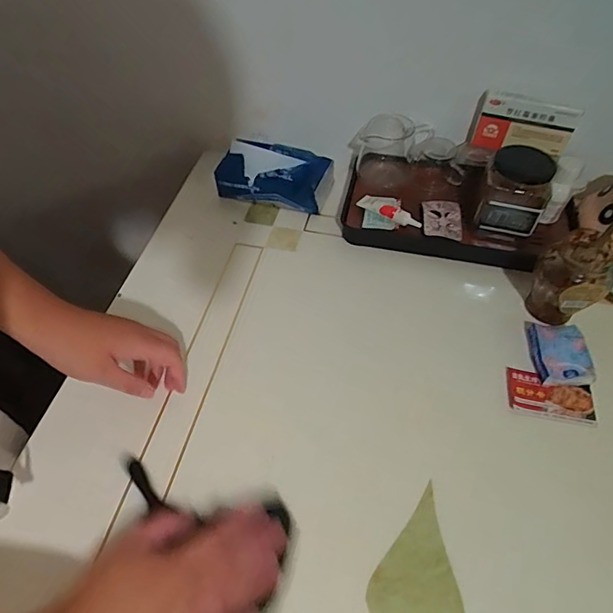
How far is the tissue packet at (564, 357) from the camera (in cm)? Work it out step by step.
Edges: (529, 354), (590, 355)
Physical size ≈ 7.1 cm
Size in the image = √((590 - 529)² + (355 - 354)²) = 61 px
Focal length ≈ 450 px
Distance from the camera = focal length × physical size / size in the image = 450 × 7.1 / 61 = 52.4 cm
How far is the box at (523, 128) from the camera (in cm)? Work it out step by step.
Edges: (472, 116), (569, 141)
Physical size ≈ 13.2 cm
Size in the image = √((569 - 472)² + (141 - 116)²) = 100 px
Distance from the camera = focal length × physical size / size in the image = 450 × 13.2 / 100 = 59.4 cm
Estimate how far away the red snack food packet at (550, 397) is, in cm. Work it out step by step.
Edges: (506, 387), (594, 406)
Physical size ≈ 9.9 cm
Size in the image = √((594 - 506)² + (406 - 387)²) = 90 px
Distance from the camera = focal length × physical size / size in the image = 450 × 9.9 / 90 = 49.5 cm
